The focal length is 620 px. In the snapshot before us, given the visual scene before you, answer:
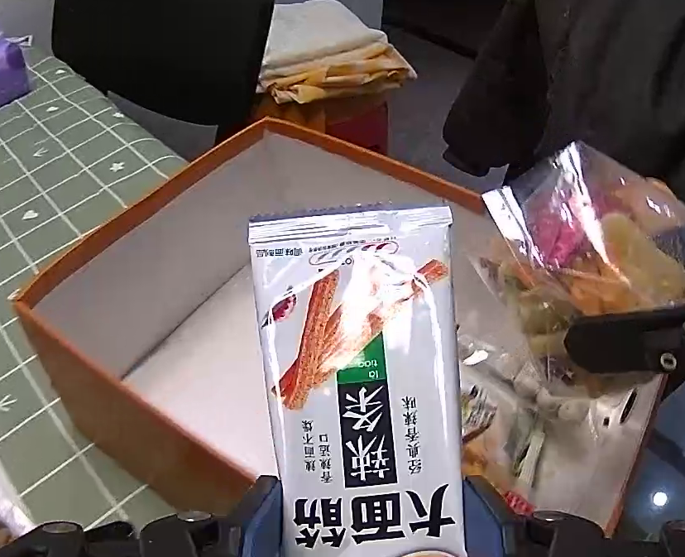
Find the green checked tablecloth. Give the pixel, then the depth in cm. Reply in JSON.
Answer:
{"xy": [60, 139], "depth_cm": 60.8}

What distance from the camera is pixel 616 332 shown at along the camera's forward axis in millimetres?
158

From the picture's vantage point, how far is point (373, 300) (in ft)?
0.548

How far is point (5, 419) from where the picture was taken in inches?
14.27

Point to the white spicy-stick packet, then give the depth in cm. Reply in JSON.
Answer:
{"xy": [366, 420], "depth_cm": 15.3}

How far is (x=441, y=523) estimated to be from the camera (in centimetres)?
14.1

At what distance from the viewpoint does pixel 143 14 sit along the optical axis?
0.708m

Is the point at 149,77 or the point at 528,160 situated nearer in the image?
the point at 149,77

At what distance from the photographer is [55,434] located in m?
0.356

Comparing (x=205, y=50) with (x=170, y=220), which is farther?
(x=205, y=50)

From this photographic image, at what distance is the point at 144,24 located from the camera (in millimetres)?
710

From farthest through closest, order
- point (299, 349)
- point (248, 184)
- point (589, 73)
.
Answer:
point (589, 73), point (248, 184), point (299, 349)

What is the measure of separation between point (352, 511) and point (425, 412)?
0.031m

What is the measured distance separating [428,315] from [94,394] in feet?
0.612

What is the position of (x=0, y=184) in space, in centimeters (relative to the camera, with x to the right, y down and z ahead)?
(-34.7, -10.3, 55.6)

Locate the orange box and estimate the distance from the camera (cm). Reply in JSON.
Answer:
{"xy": [77, 354], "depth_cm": 25.7}

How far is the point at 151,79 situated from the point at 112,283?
1.585ft

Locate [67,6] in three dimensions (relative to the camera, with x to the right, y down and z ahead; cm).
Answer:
(-39.8, -40.2, 77.2)

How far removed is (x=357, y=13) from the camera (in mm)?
1437

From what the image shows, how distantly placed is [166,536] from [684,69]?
0.668m
